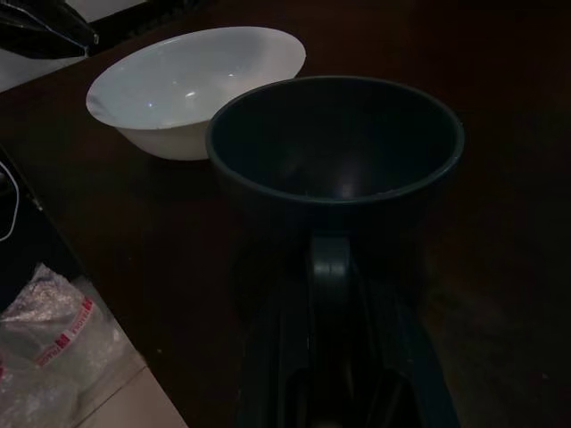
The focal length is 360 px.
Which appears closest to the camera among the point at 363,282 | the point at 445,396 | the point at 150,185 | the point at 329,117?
the point at 445,396

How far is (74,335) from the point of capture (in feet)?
2.282

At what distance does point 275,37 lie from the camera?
29.6 cm

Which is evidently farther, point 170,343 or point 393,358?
point 170,343

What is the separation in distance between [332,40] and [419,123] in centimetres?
29.4

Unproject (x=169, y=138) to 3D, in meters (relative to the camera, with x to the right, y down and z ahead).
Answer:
(-0.074, -0.044, 0.233)

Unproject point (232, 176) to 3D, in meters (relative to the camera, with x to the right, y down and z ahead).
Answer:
(-0.016, -0.009, 0.110)

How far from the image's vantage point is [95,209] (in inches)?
9.99

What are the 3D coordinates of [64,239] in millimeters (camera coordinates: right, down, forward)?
(-145, 21, 238)

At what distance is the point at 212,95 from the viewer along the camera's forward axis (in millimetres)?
318

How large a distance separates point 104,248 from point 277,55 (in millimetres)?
197

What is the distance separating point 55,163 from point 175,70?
0.416 ft

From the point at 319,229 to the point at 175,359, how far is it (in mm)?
110

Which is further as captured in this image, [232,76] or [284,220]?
[232,76]

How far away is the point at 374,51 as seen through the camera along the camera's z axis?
14.56 inches

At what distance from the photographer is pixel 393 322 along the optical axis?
0.074 meters

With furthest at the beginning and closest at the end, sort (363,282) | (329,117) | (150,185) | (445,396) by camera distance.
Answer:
(150,185)
(329,117)
(363,282)
(445,396)

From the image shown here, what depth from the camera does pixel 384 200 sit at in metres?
0.099

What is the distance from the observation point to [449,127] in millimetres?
131

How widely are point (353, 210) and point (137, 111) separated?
0.245 m

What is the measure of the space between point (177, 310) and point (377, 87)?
0.476 feet

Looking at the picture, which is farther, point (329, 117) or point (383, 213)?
point (329, 117)

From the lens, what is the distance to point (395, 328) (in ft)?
0.240
